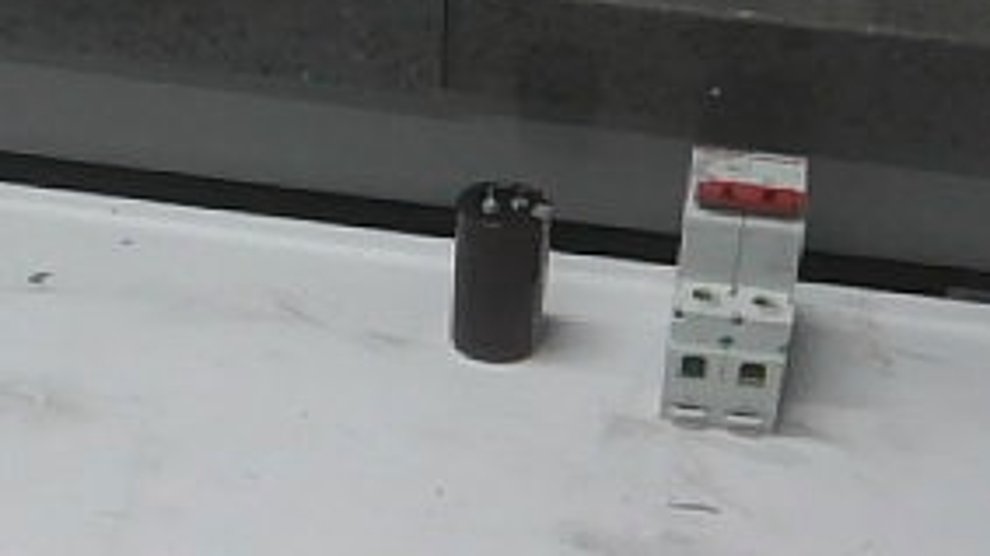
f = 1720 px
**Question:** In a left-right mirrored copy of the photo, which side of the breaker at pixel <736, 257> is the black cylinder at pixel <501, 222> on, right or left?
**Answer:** Right.

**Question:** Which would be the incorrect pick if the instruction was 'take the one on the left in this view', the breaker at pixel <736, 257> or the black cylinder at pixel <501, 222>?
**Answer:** The breaker.

